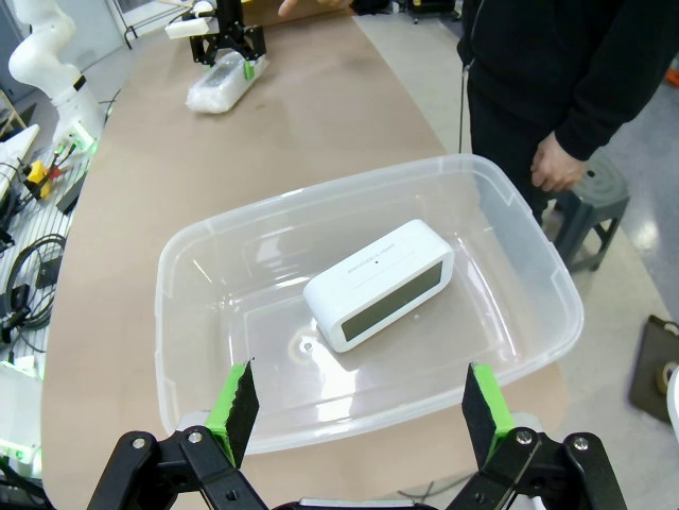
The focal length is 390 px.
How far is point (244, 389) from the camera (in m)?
0.124
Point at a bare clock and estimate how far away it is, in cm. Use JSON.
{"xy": [380, 282], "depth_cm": 32.0}
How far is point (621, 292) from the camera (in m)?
1.238
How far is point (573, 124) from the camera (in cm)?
47.3
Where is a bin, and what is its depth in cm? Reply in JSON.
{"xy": [245, 351], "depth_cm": 37.7}
